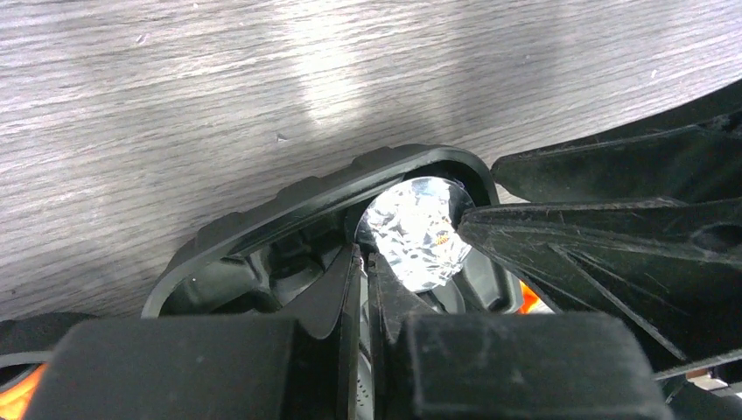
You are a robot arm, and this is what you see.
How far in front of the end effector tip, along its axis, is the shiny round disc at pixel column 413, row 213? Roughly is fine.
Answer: 1 cm forward.
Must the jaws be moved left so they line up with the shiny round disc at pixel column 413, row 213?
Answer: nope
